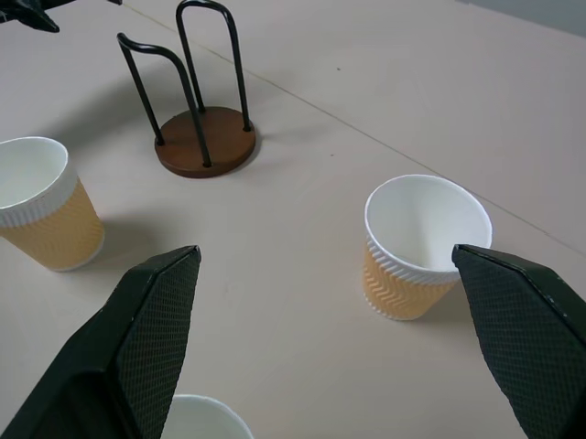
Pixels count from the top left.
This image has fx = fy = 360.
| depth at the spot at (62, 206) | 24 centimetres |
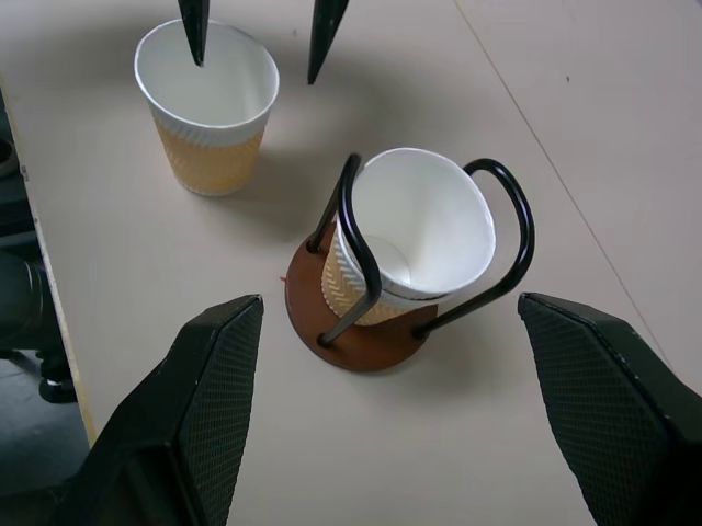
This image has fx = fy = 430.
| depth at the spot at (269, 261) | 29 centimetres |
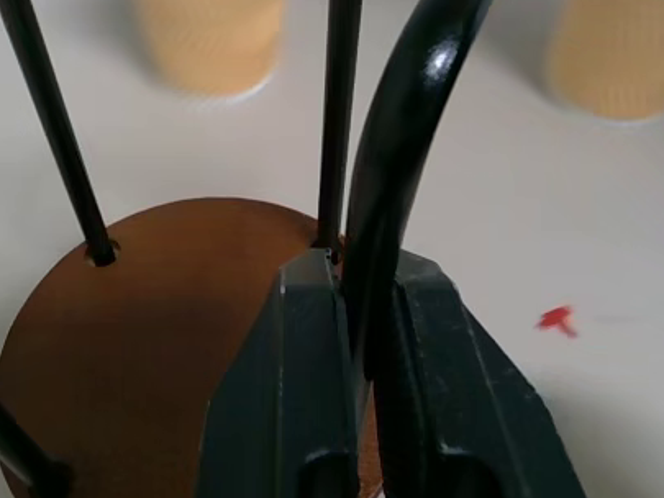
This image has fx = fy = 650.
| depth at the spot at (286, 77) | 29 centimetres |
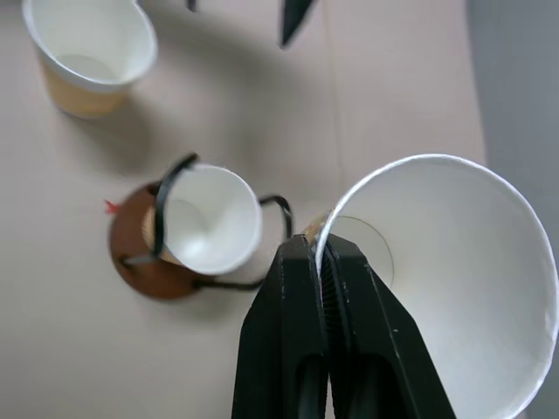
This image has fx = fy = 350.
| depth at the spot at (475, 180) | 9 centimetres |
